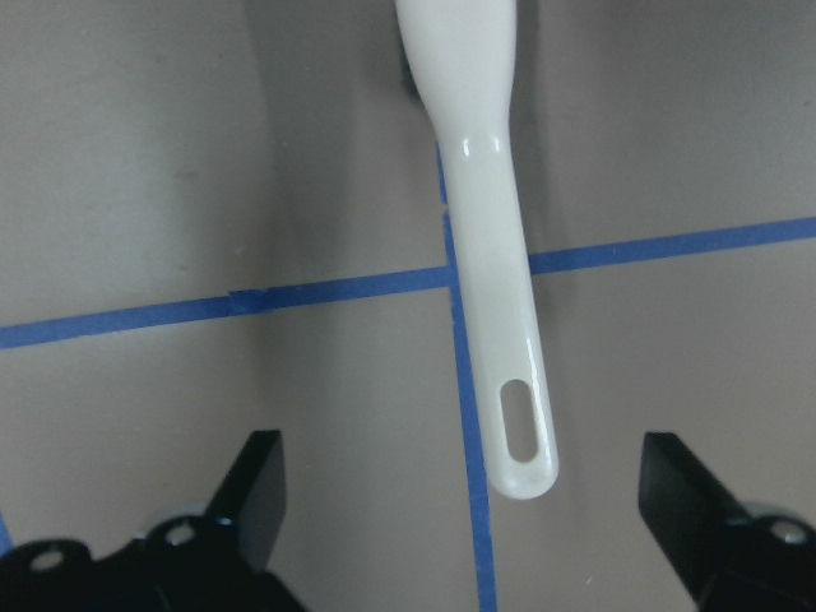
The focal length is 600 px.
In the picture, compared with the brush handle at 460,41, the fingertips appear lower.
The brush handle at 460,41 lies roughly 12 cm from the fingertips.
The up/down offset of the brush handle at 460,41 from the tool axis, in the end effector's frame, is 11 cm up.
